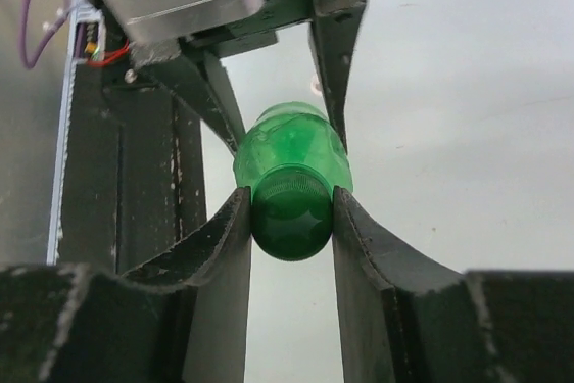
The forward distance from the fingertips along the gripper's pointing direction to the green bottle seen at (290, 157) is 1.6 centimeters.
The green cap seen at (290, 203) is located 1.1 centimeters from the end effector's fingertips.
